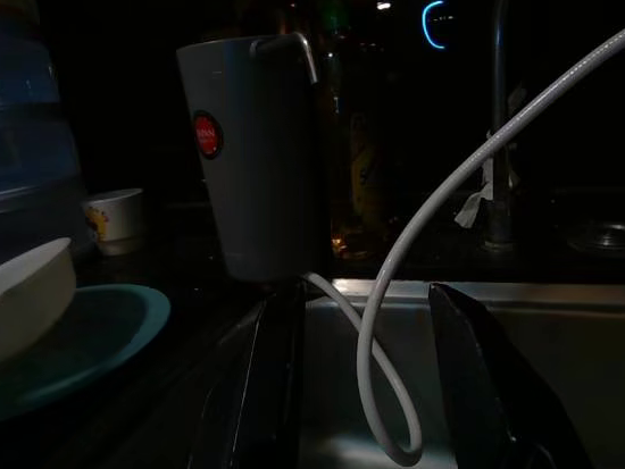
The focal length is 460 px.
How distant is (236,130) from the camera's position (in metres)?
0.429

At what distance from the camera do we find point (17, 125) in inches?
22.40

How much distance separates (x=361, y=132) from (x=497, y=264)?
18.8 cm

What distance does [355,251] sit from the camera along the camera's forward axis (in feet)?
1.647

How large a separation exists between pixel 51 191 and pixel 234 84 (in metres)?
0.338

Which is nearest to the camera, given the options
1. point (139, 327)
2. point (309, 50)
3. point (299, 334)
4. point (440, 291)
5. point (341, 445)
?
point (299, 334)

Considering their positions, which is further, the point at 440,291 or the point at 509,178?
the point at 509,178

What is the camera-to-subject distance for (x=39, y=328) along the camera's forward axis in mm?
314

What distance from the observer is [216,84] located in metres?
0.421

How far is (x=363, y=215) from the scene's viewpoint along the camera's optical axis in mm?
487

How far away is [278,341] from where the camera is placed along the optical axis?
0.259 ft

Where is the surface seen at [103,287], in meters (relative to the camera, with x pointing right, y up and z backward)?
(-0.209, -0.053, -0.467)

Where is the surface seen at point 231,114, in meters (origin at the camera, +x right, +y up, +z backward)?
(-0.075, 0.112, -0.425)

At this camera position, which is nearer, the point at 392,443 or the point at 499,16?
the point at 392,443

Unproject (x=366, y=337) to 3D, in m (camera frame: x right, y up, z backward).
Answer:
(0.040, -0.076, -0.340)

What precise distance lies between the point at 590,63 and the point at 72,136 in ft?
2.044

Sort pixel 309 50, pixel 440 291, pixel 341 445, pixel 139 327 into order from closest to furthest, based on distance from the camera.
pixel 440 291 → pixel 309 50 → pixel 139 327 → pixel 341 445

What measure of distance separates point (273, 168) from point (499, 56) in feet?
0.762

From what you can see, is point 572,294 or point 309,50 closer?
point 309,50

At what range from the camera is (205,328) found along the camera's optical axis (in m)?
0.431

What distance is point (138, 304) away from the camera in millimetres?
426

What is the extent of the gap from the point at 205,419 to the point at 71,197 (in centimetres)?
65.0

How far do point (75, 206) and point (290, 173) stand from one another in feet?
1.171
